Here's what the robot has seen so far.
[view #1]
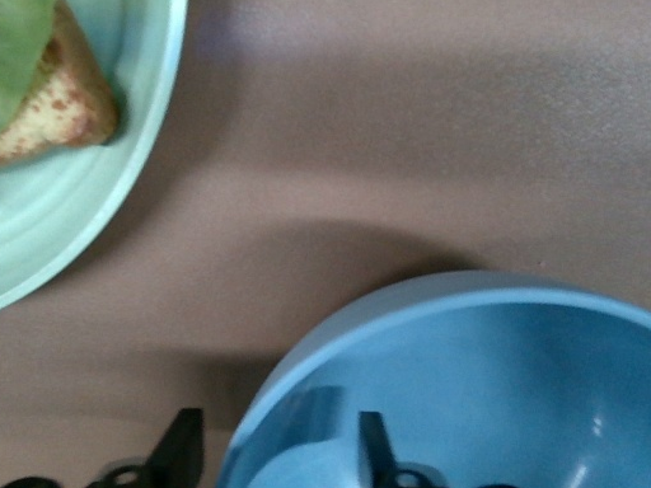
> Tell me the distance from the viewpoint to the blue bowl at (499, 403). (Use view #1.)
The distance from the camera to the blue bowl at (499, 403) comes out to 0.163 metres.
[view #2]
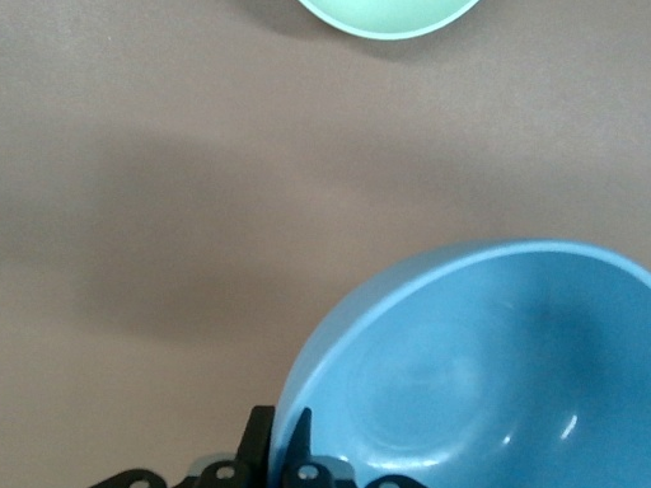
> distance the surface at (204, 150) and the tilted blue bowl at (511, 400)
The actual distance between the surface at (204, 150) and the tilted blue bowl at (511, 400) is close to 0.227 metres.
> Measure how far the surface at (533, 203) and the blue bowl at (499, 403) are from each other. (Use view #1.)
Measured point to point, the surface at (533, 203) and the blue bowl at (499, 403) are 0.067 metres apart.
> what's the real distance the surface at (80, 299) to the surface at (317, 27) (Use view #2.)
The real-world distance between the surface at (80, 299) and the surface at (317, 27) is approximately 0.236 metres.
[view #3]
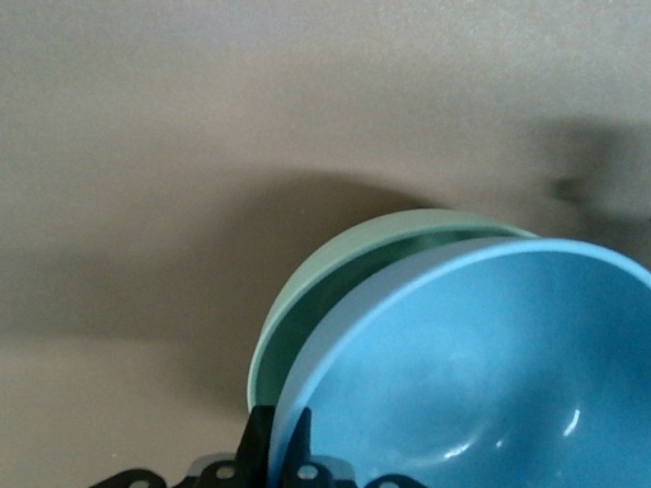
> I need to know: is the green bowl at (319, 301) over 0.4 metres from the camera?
No.
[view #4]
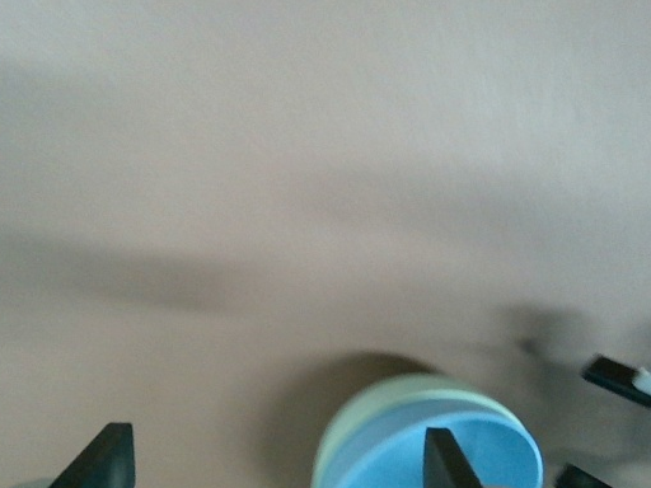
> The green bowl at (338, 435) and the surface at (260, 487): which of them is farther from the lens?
In terms of distance to the camera, between the green bowl at (338, 435) and the surface at (260, 487) the larger belongs to the surface at (260, 487).
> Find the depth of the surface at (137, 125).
The surface at (137, 125) sits 0.251 metres from the camera.
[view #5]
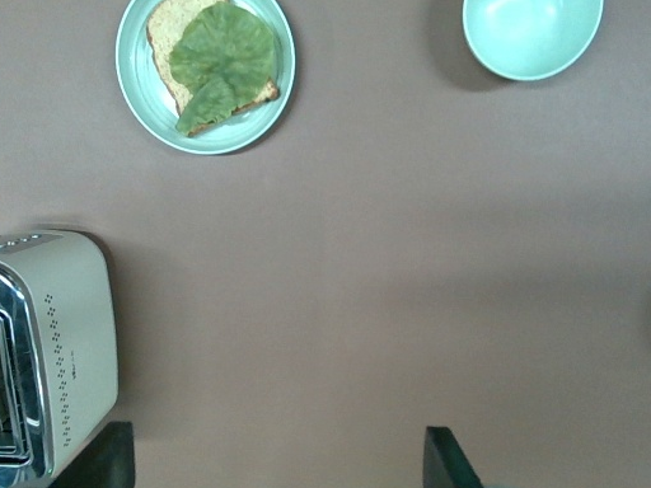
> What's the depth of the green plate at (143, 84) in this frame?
The green plate at (143, 84) sits 0.556 metres from the camera.
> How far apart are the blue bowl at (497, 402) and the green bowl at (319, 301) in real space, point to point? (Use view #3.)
As the crow flies, the blue bowl at (497, 402) to the green bowl at (319, 301) is 0.080 metres.
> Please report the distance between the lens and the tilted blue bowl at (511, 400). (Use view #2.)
The camera is separated from the tilted blue bowl at (511, 400) by 0.194 metres.
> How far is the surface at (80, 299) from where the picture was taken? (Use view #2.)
The scene depth at the surface at (80, 299) is 0.331 metres.
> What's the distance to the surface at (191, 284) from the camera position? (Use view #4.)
The camera sees the surface at (191, 284) at a depth of 0.279 metres.
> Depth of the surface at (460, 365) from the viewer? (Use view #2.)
The range from the camera to the surface at (460, 365) is 0.190 metres.
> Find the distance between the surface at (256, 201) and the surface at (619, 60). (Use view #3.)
The surface at (256, 201) and the surface at (619, 60) are 0.146 metres apart.
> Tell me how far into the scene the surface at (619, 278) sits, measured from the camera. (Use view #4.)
The range from the camera to the surface at (619, 278) is 0.315 metres.
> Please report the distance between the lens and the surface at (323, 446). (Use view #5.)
The range from the camera to the surface at (323, 446) is 0.650 metres.
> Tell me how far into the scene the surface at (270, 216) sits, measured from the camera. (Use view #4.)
The surface at (270, 216) sits 0.274 metres from the camera.
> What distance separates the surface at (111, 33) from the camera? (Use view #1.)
Seen from the camera, the surface at (111, 33) lies at a depth of 0.123 metres.
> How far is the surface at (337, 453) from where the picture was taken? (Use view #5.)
As far as I can tell, the surface at (337, 453) is 0.651 metres from the camera.
